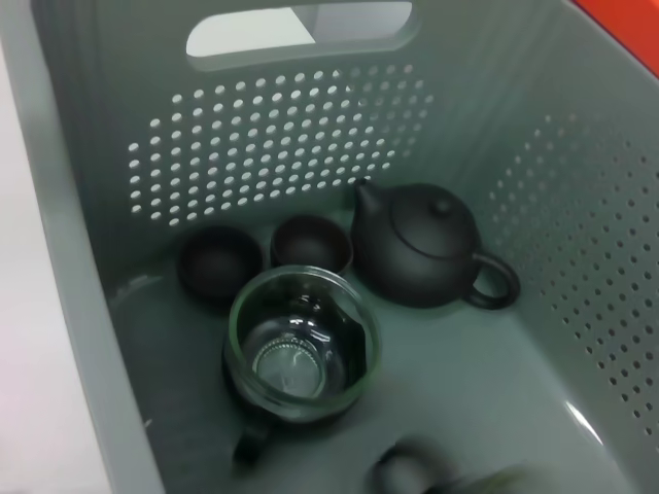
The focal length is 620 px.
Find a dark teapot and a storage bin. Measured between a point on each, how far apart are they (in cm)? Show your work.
Dark teapot: pixel (419, 254), depth ~ 34.7 cm
Storage bin: pixel (509, 103), depth ~ 33.9 cm
Offset across the image ~ 9.4 cm
Depth offset = 34.7 - 33.9 = 0.8 cm
Straight-line distance = sqrt(offset across the image**2 + depth offset**2) = sqrt(9.4**2 + 0.8**2) = 9.4 cm
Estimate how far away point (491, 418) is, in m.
0.346
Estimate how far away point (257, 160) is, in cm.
33.2
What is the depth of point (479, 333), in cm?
37.8
